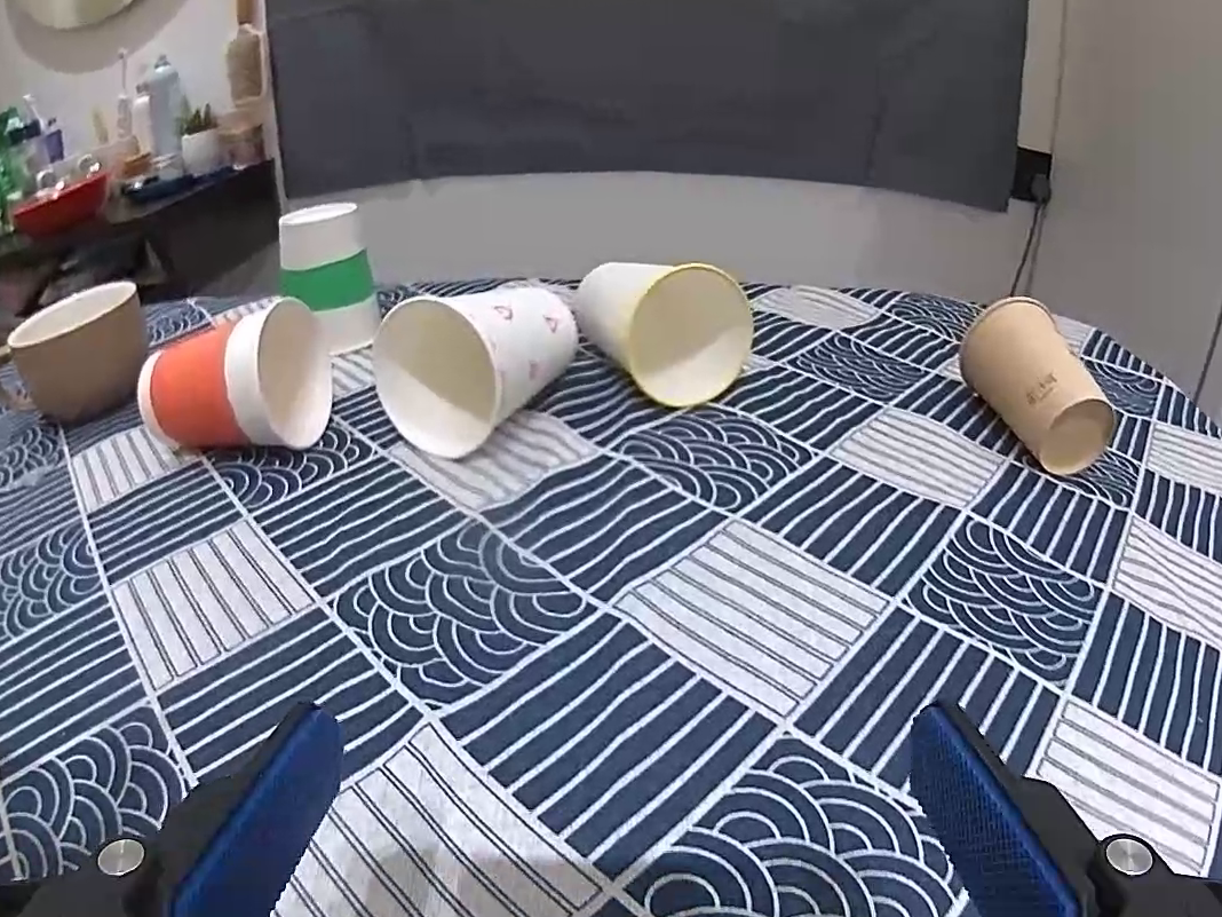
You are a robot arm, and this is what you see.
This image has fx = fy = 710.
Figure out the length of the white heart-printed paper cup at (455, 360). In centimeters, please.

9.6 centimeters.

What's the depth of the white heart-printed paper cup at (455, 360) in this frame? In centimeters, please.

30.7 centimeters.

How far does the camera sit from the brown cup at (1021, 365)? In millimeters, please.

319 millimeters.

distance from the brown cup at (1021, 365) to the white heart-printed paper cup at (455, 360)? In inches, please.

11.2 inches.

